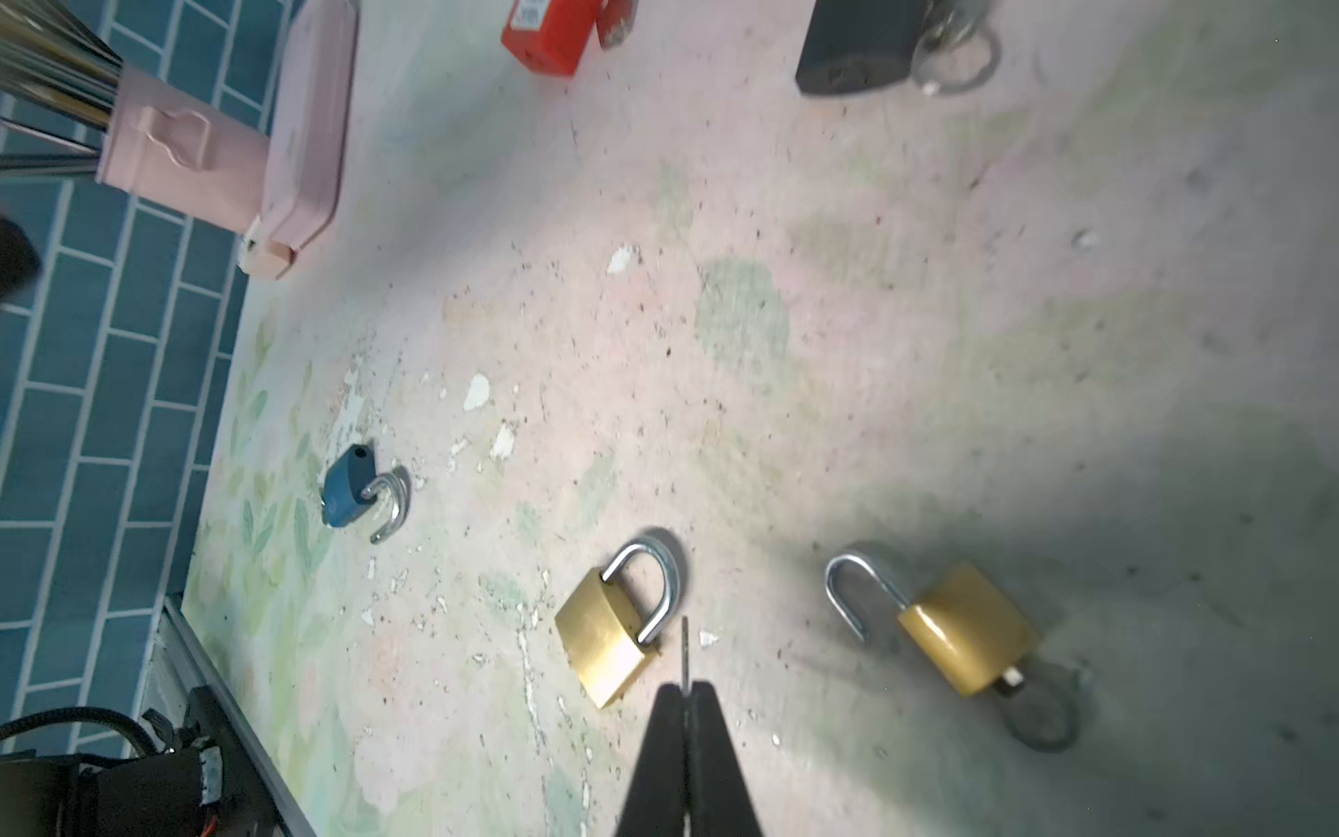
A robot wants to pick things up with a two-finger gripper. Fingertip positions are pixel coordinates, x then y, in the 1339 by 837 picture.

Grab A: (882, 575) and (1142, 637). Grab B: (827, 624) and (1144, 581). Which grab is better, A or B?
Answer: B

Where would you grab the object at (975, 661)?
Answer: [[893, 682], [1050, 559]]

